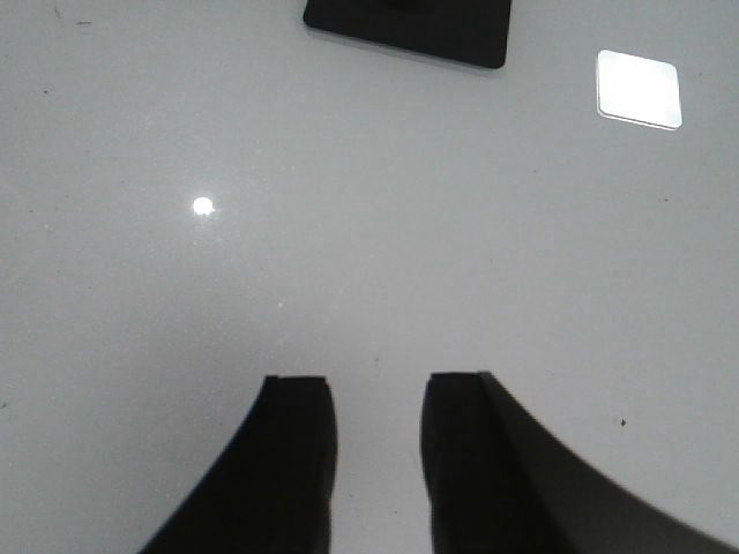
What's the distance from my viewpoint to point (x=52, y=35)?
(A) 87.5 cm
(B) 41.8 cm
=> B
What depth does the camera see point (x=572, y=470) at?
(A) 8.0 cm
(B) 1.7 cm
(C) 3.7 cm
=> A
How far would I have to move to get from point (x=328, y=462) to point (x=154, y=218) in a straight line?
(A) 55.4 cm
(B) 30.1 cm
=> B
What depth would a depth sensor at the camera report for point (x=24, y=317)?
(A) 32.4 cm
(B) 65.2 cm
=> A
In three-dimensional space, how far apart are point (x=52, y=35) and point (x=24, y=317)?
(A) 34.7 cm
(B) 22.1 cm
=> B
